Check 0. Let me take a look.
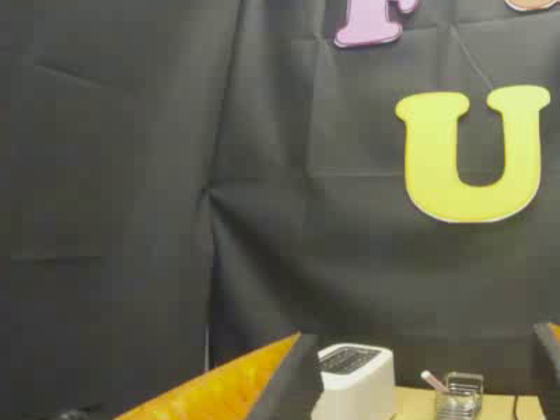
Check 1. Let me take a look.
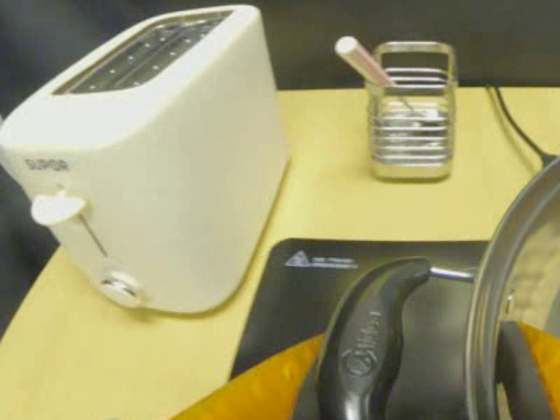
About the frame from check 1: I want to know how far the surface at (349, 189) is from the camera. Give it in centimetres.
40.6 centimetres
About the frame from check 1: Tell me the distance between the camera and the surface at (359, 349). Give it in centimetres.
12.2 centimetres
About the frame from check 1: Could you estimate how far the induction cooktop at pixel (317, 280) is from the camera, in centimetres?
25.8 centimetres
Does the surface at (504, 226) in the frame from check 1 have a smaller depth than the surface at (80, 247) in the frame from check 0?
Yes
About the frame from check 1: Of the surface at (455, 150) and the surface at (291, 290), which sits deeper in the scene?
The surface at (455, 150)
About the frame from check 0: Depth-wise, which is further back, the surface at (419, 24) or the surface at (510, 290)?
The surface at (419, 24)
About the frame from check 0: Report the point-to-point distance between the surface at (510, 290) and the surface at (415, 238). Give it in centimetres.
24.9 centimetres
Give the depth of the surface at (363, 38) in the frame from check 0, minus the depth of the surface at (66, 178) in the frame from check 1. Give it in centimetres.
83.6 centimetres
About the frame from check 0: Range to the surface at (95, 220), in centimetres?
93.5 centimetres
